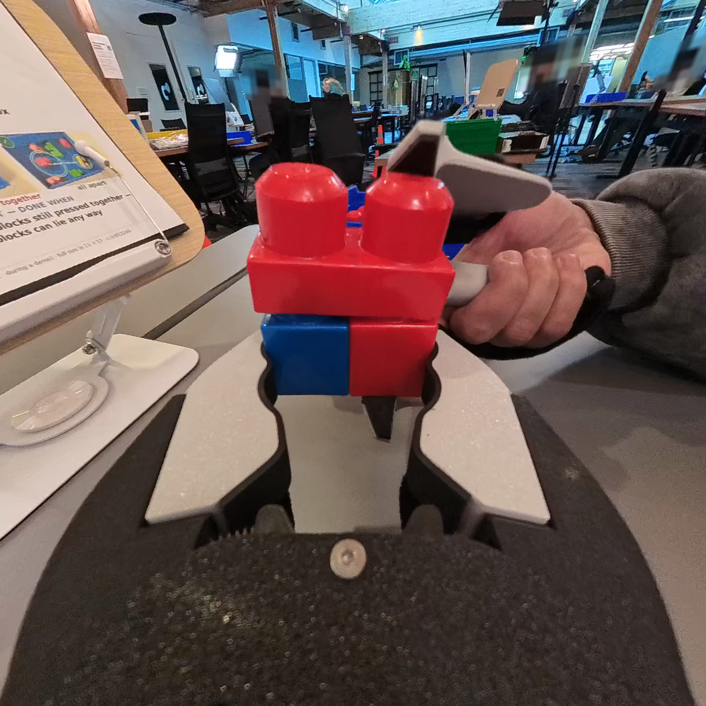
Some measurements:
Input: For the stand @ (x=179, y=221) and point (x=690, y=591), which is farther from the camera?
Output: The stand @ (x=179, y=221).
Input: How far back from the lens is point (x=219, y=160)?
Output: 2.609 m.
Input: nearer the camera? point (x=589, y=208) or point (x=443, y=190)
Output: Point (x=443, y=190).
Input: More than 0.09 m between the camera and point (x=92, y=258)? Write 1 for yes and 0 for no.
Output: 1
Input: Estimate the distance that separates point (x=92, y=258) and the stand @ (x=179, y=221).
Output: 0.084 m.
